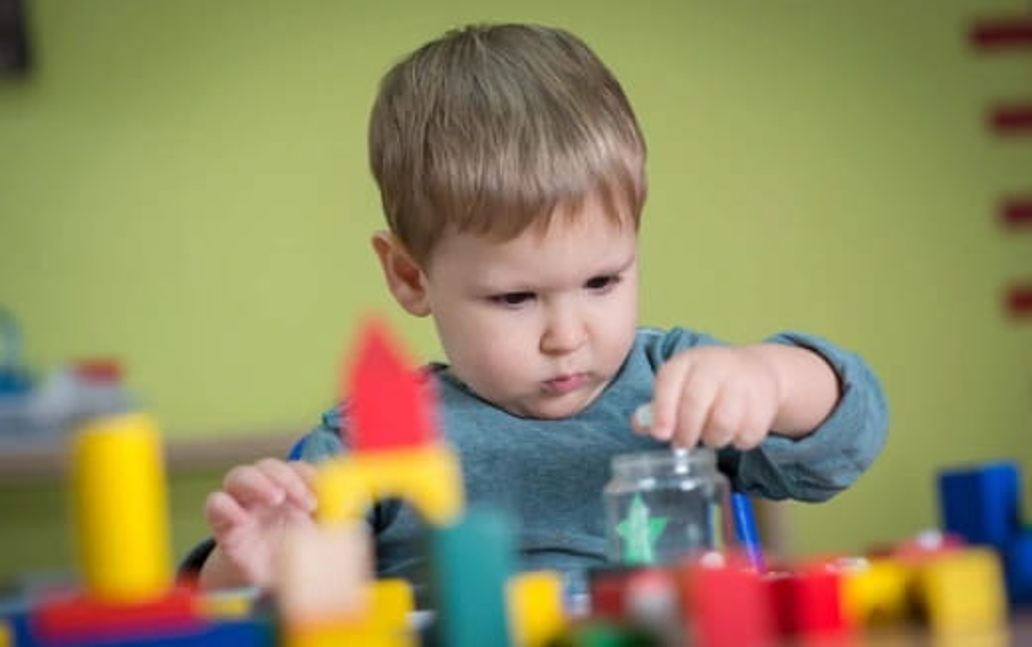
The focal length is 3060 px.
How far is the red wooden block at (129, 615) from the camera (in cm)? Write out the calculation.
Edges: (34, 621), (198, 608)
Physical span ~ 4.5 cm
Span in the image = sqrt((198 - 34)**2 + (621 - 608)**2) = 165 px
Distance = focal length * physical span / span in the image = 3060 * 4.5 / 165 = 83.5 cm
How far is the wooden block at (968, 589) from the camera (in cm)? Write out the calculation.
Edges: (921, 590), (1006, 590)
Physical span ~ 2.4 cm
Span in the image = 1006 - 921 = 85 px
Distance = focal length * physical span / span in the image = 3060 * 2.4 / 85 = 86.4 cm
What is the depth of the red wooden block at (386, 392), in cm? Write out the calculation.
Edges: (377, 318), (377, 451)
Physical span ~ 4.0 cm
Span in the image = 451 - 318 = 133 px
Distance = focal length * physical span / span in the image = 3060 * 4.0 / 133 = 92.0 cm
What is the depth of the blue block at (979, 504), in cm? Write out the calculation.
Edges: (996, 461), (996, 547)
Physical span ~ 2.7 cm
Span in the image = 547 - 461 = 86 px
Distance = focal length * physical span / span in the image = 3060 * 2.7 / 86 = 96.1 cm
